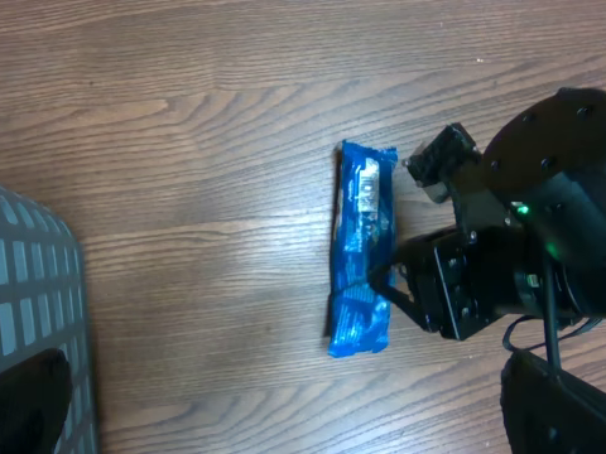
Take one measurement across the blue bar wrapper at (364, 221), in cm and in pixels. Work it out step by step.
True span ≈ 18.5 cm
Endpoints: (356, 352), (369, 148)
Span in the image = sqrt((369 - 356)^2 + (352 - 148)^2) = 204 px
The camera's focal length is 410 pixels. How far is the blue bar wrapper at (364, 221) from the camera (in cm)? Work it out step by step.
Distance = focal length * true span / span in the image = 410 * 18.5 / 204 = 37.2 cm
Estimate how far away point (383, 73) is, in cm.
40.6
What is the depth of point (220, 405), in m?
0.380
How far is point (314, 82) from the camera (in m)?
0.402
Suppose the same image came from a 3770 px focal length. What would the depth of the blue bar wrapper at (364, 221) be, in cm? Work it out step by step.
Distance = focal length * true span / span in the image = 3770 * 18.5 / 204 = 341.9 cm
